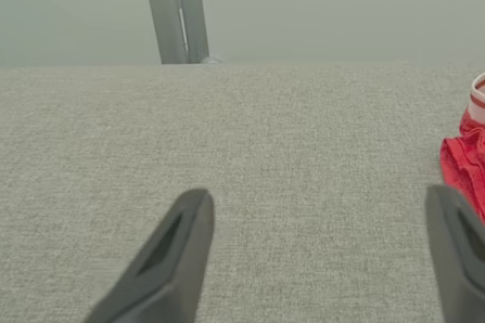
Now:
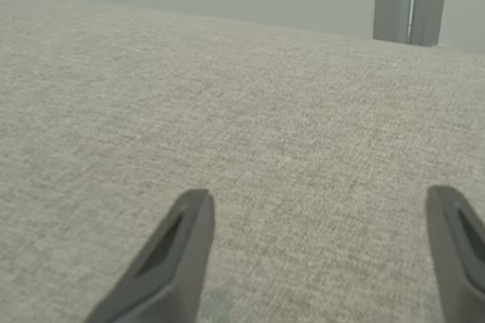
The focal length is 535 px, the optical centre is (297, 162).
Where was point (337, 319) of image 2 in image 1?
[134, 151]
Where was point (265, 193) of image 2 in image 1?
[98, 124]
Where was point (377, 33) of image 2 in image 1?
[162, 54]
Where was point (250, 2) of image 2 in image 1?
[56, 40]
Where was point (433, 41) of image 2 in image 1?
[207, 53]
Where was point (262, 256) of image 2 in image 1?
[102, 142]
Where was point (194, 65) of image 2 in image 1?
[44, 83]
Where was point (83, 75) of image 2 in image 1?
out of view
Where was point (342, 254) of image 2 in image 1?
[133, 135]
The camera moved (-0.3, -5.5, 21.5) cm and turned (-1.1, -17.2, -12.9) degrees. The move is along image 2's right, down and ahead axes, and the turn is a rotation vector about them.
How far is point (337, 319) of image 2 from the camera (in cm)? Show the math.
Match in image 1: (134, 151)
Lens distortion: small
With the camera's turn undone = (134, 151) rotated by (1.1, 17.2, 12.9) degrees = (305, 124)
Parallax in y = 124 - 319 = -195 px
Pixels from centre = 124 - 162 = -38 px
Depth = (focal length × move down - pixels from centre × move ahead) / parallax = (535 × (-5.5) - (-38) × 21.5) / (-195) = (-2942.5 - (-817)) / (-195) = -2125.5 / (-195) = 10.9 cm
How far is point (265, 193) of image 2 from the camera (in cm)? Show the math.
Match in image 1: (98, 124)
Lens distortion: small
With the camera's turn undone = (98, 124) rotated by (1.1, 17.2, 12.9) degrees = (279, 93)
Parallax in y = 93 - 193 = -100 px
Pixels from centre = 93 - 162 = -69 px
Depth = (focal length × move down - pixels from centre × move ahead) / parallax = (535 × (-5.5) - (-69) × 21.5) / (-100) = (-2942.5 - (-1483.5)) / (-100) = -1459 / (-100) = 14.6 cm
